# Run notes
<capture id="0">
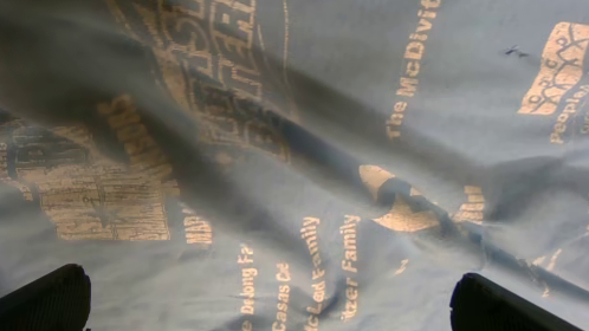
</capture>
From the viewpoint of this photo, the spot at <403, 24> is 13 cm away.
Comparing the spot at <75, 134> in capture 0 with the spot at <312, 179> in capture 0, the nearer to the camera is the spot at <75, 134> in capture 0.
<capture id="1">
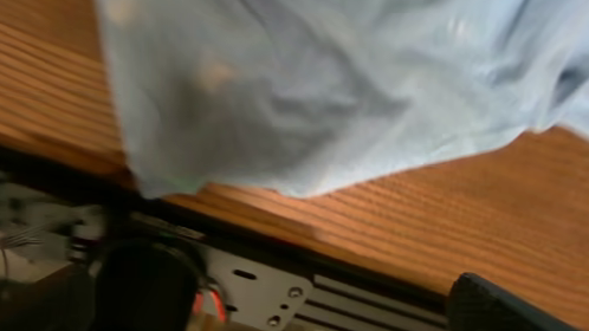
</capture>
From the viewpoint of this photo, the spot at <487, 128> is 19 cm away.
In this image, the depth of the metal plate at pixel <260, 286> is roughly 26 cm.
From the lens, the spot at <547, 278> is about 27 cm away.
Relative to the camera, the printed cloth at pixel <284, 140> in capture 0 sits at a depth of 15 cm.
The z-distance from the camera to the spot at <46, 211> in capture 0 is 16 cm.
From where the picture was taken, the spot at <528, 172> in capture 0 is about 19 cm away.
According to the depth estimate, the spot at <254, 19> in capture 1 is 18 cm from the camera.
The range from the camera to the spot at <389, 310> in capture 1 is 28 cm.
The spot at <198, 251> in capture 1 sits 24 cm from the camera.
